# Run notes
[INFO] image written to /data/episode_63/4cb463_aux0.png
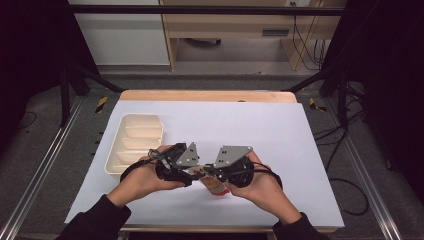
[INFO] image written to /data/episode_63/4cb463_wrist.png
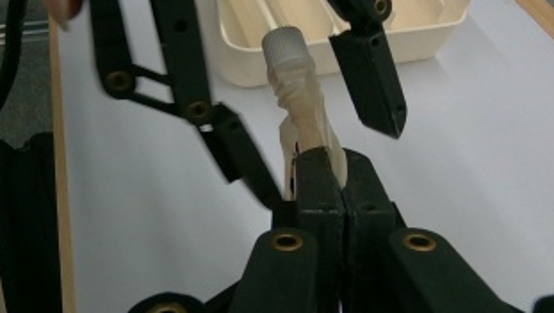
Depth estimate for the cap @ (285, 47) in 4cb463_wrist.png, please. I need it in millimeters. 119 mm
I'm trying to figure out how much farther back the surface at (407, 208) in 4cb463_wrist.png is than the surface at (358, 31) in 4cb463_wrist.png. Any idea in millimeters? 139 mm
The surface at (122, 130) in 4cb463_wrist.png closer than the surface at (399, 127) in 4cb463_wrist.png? nope
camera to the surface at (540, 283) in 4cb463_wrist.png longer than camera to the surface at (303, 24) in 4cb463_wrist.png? nope
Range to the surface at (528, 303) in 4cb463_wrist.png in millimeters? 241 mm
